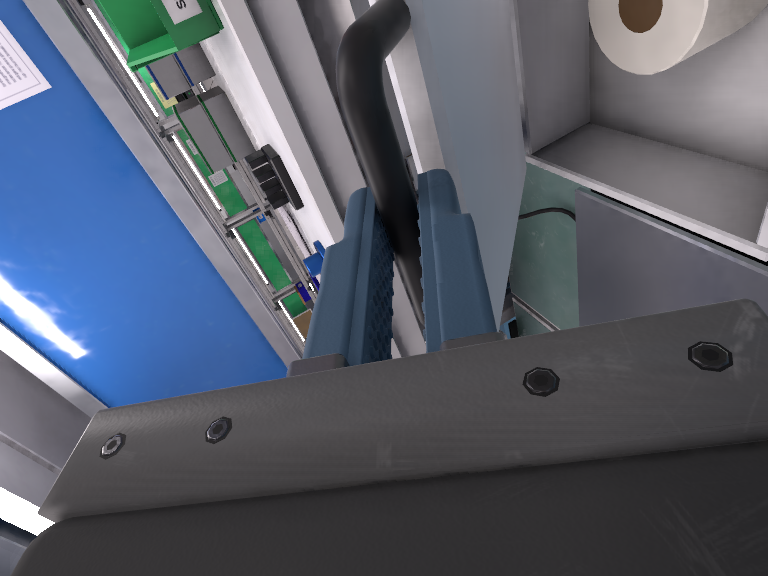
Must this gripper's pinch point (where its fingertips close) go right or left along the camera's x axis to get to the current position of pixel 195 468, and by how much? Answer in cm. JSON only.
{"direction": "left", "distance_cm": 3.6}

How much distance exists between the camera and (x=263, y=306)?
77.0 cm

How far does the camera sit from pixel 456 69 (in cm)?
16.5

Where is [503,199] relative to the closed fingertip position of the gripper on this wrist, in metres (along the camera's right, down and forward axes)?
(0.060, -0.021, 0.100)

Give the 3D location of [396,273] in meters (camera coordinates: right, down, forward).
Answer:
(0.015, -0.018, 0.546)

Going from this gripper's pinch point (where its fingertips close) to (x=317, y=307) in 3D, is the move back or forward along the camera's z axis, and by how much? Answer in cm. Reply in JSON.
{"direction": "back", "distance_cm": 4.4}

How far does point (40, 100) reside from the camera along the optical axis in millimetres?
515

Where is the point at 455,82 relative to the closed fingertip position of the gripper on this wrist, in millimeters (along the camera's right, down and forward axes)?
(19, -46, 12)

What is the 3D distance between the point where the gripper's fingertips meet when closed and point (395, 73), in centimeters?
4.2

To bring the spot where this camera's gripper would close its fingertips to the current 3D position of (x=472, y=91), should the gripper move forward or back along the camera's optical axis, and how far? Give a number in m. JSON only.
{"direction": "forward", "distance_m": 0.035}

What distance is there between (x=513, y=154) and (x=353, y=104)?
7.86 inches

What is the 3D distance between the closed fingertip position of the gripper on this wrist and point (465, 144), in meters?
0.044

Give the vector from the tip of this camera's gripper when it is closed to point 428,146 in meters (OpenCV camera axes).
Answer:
(0.009, -0.022, 0.008)

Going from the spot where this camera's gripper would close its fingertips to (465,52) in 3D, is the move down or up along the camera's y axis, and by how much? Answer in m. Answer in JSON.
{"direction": "up", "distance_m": 0.065}

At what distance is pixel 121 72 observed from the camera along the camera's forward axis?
15.827 ft

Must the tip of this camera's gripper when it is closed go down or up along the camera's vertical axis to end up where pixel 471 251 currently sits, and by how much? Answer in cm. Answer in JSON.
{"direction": "down", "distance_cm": 2.0}

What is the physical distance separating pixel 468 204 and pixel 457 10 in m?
0.071

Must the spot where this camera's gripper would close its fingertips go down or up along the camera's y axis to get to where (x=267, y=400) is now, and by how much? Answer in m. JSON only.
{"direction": "down", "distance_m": 0.047}

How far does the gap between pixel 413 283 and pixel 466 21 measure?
111 millimetres

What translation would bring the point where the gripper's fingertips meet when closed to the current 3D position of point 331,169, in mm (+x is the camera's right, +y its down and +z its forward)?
(-59, -89, 292)
